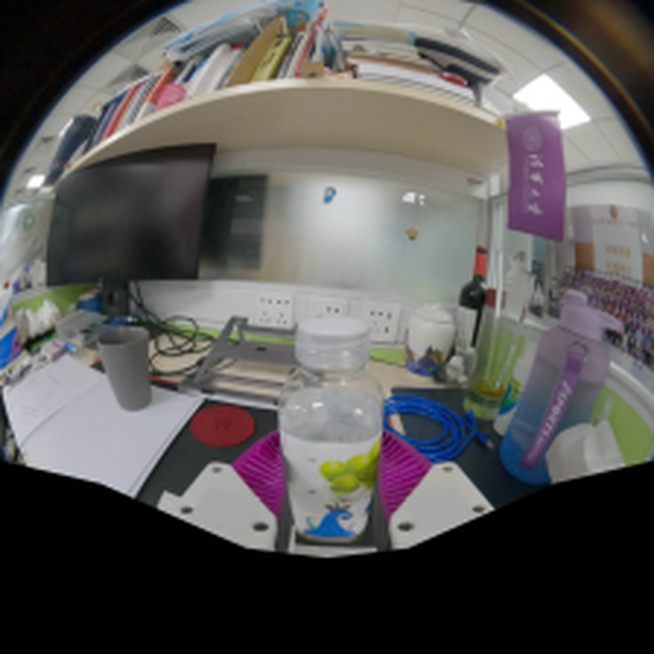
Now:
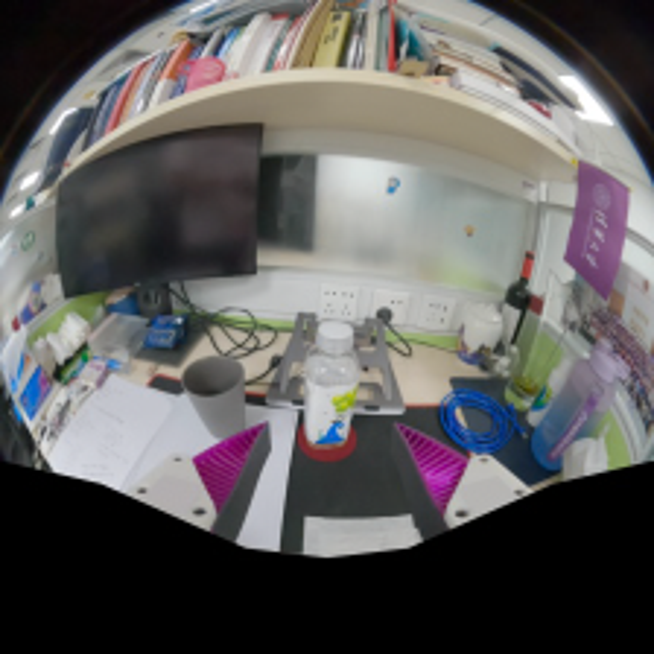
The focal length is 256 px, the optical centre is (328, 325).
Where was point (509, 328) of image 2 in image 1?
[466, 332]
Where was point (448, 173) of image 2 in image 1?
[384, 179]
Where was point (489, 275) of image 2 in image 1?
[439, 282]
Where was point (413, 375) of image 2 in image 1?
hidden
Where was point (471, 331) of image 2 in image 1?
[416, 334]
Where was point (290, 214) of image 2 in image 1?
[235, 227]
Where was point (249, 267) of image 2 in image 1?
[192, 271]
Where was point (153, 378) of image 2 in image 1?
[96, 362]
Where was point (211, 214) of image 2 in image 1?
[165, 221]
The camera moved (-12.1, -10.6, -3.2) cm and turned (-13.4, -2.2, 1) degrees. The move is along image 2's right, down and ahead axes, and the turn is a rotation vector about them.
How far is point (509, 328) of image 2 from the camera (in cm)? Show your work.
Match in image 1: (466, 332)
Lens distortion: too large to triangulate
Depth: about 49.1 cm
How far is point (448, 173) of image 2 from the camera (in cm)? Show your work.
Match in image 1: (384, 179)
Lens distortion: too large to triangulate
Depth: about 43.0 cm
